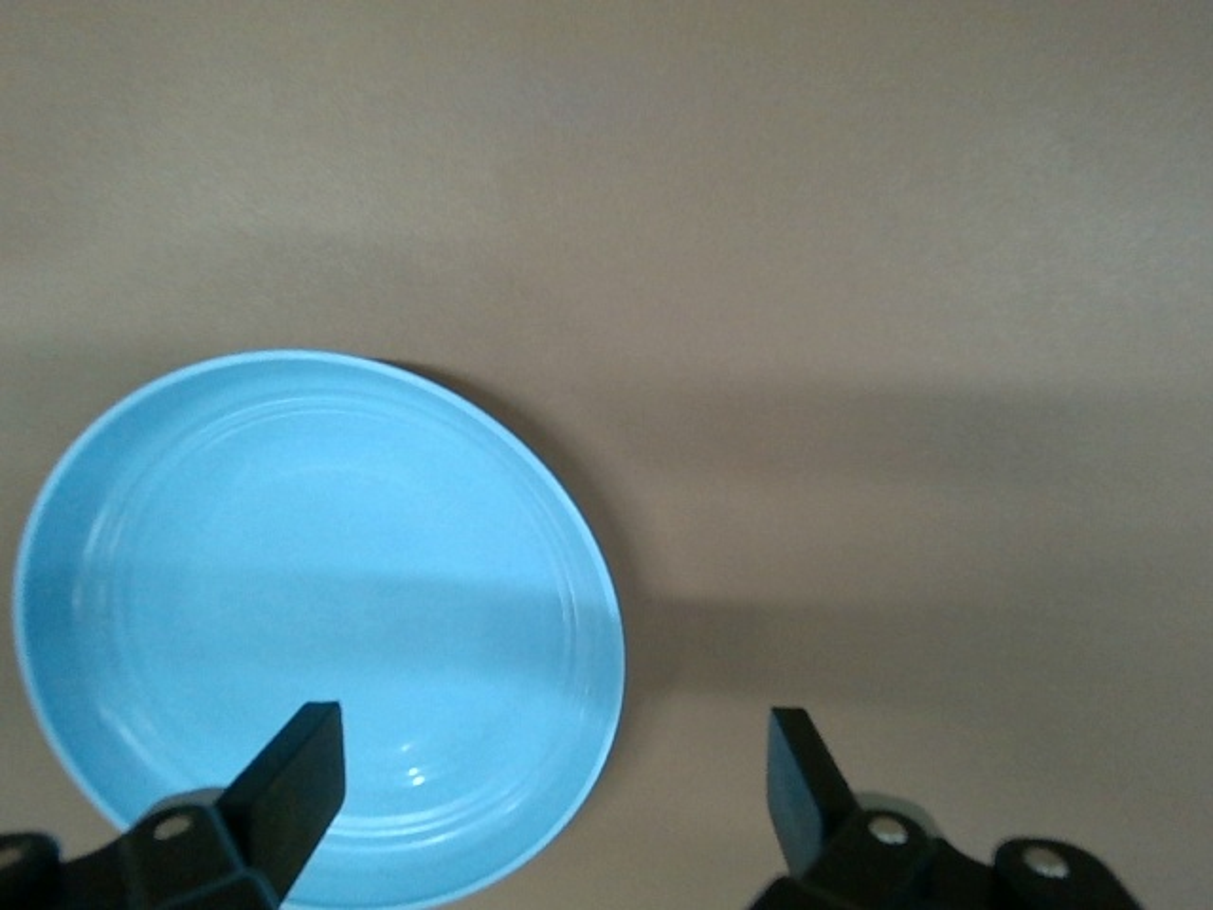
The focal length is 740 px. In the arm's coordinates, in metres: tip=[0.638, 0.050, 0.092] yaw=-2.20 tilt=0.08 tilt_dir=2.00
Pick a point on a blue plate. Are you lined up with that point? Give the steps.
Blue plate: pixel (285, 529)
Where the gripper would land: (585, 594)
Offset right in the picture ≈ -0.104 m
Offset up in the picture ≈ 0.020 m
Picture right, in the arm's axes = (cos(yaw), sin(yaw)) = (cos(-2.20), sin(-2.20)) = (-0.589, -0.808)
Picture up, in the arm's axes = (-sin(yaw), cos(yaw)) = (0.808, -0.589)
Move = offset right × picture right + offset up × picture up = -0.104 × (-0.589, -0.808) + 0.020 × (0.808, -0.589) = (0.077, 0.072) m
New position = tip + move = (0.638, 0.050) + (0.077, 0.072) = (0.715, 0.122) m
Distance to move = √(0.077² + 0.072²) = 0.105 m
Lined up (within 0.02 m)? 0.105 ≥ 0.02, so no
